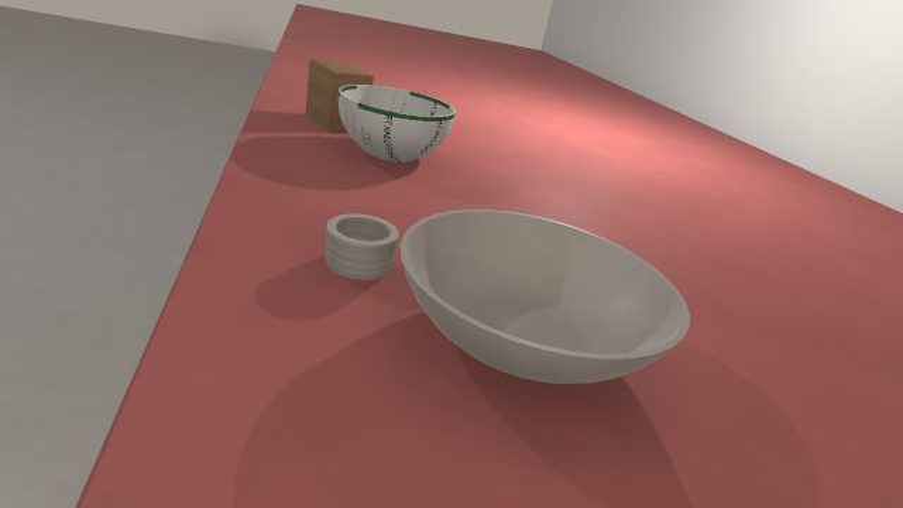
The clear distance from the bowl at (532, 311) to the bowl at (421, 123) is 16 centimetres.
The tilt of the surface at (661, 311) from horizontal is 62 degrees.
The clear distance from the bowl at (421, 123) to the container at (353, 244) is 15 centimetres.
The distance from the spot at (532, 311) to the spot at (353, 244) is 10 centimetres.
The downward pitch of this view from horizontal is 26 degrees.
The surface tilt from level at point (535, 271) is 42 degrees.
